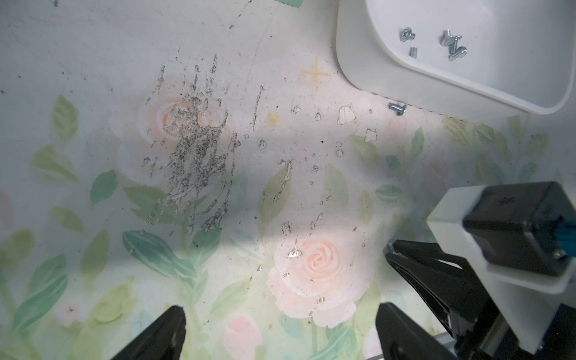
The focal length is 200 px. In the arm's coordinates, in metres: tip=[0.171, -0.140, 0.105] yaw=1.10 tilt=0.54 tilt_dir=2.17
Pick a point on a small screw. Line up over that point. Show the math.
Small screw: at (400, 109)
Where the gripper would land: (254, 248)
Offset right in the image ~ 0.163 m
Offset up in the image ~ 0.134 m
Image right, in the arm's axes = (cos(yaw), sin(yaw)) = (cos(1.10), sin(1.10)) = (0.454, 0.891)
Image up, in the arm's axes = (-sin(yaw), cos(yaw)) = (-0.891, 0.454)
Move = offset right * image right + offset up * image up = 0.163 * (0.454, 0.891) + 0.134 * (-0.891, 0.454) = (-0.045, 0.206) m
Goal = tip + move = (0.171, -0.140) + (-0.045, 0.206) = (0.126, 0.066) m
Distance to move = sqrt((-0.045)**2 + 0.206**2) = 0.211 m
Lined up before the move (within 0.02 m)? 0.211 >= 0.02, so no
